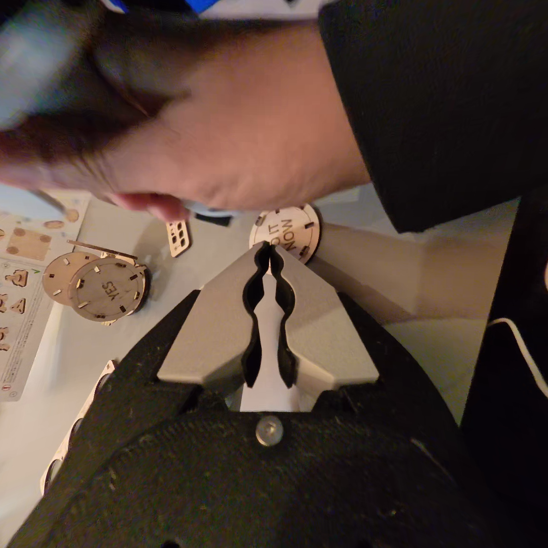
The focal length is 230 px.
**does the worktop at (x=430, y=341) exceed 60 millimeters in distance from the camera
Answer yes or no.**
yes

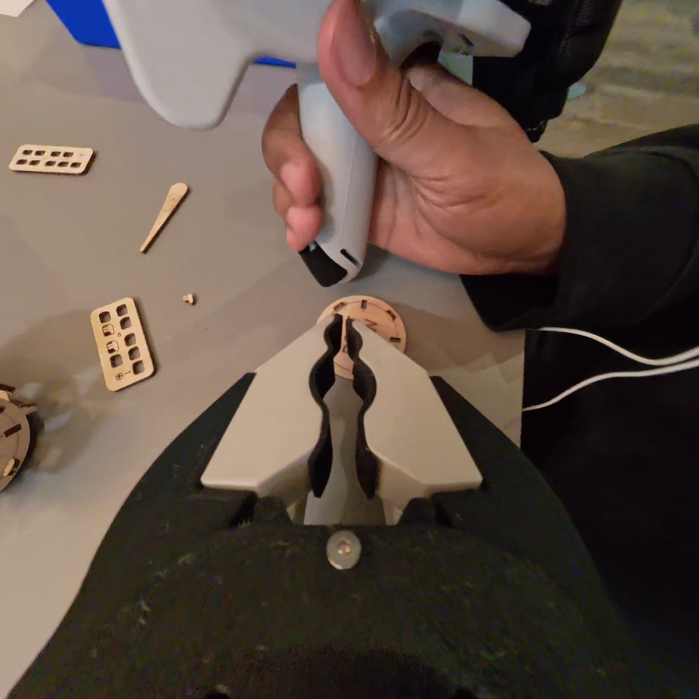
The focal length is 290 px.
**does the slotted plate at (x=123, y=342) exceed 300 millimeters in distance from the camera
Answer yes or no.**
no

